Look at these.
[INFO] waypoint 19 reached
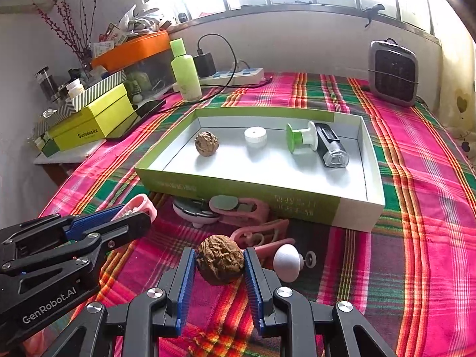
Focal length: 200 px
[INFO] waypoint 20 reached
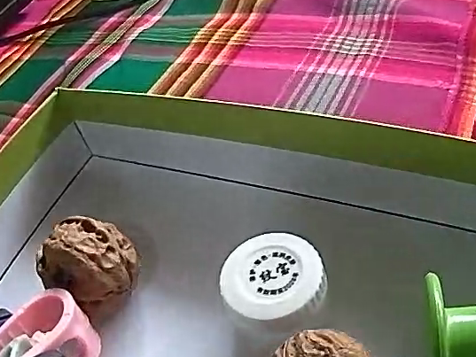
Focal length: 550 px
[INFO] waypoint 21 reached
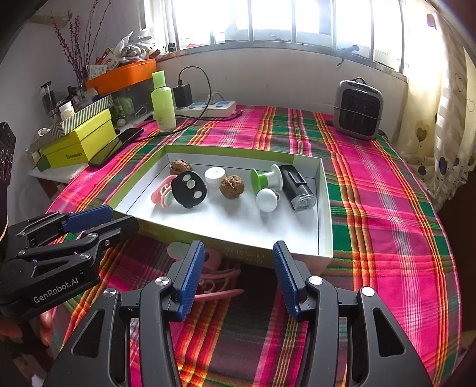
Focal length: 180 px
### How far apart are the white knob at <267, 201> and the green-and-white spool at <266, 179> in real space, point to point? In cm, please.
About 2.9cm apart.

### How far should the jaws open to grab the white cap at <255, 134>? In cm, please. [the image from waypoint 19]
Probably around 2.6cm.

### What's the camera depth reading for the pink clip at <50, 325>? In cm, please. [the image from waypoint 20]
13.9cm, roughly.

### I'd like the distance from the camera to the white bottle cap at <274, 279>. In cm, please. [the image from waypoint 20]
I'd estimate 13.5cm.

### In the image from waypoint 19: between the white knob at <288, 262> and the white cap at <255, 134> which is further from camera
Looks like the white cap.

